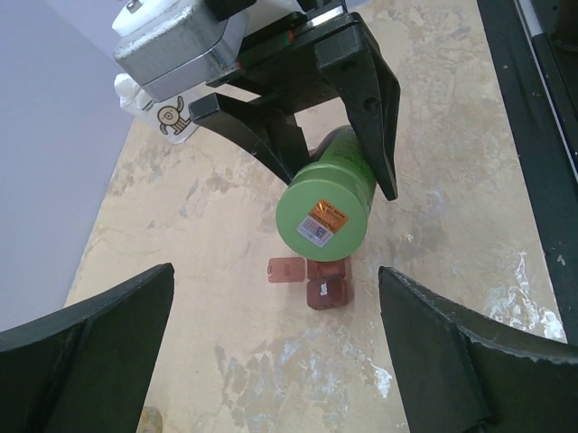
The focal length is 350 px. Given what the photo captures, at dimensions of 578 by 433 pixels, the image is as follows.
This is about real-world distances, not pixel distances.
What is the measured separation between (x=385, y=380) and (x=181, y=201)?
0.408 metres

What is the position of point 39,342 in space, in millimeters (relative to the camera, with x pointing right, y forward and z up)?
(-53, 73, -26)

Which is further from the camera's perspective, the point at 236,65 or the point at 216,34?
the point at 236,65

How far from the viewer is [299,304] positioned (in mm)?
382

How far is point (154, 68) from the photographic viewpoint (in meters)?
0.127

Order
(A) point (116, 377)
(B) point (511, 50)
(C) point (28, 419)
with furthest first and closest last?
(B) point (511, 50)
(A) point (116, 377)
(C) point (28, 419)

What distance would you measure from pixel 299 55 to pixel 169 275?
11.8 cm

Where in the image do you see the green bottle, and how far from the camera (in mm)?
(325, 216), 184 mm

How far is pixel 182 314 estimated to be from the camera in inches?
18.11

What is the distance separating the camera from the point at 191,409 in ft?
1.280

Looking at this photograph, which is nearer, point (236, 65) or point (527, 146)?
point (236, 65)

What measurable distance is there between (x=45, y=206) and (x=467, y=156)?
0.669 meters

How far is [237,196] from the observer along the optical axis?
1.669ft

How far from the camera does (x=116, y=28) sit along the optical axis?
0.128 metres

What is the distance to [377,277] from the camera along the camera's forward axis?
0.352 meters

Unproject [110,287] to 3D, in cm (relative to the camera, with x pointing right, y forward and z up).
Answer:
(-29.7, 56.4, -11.0)

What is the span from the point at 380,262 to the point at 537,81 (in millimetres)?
248

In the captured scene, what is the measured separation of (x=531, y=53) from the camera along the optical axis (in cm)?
37.7
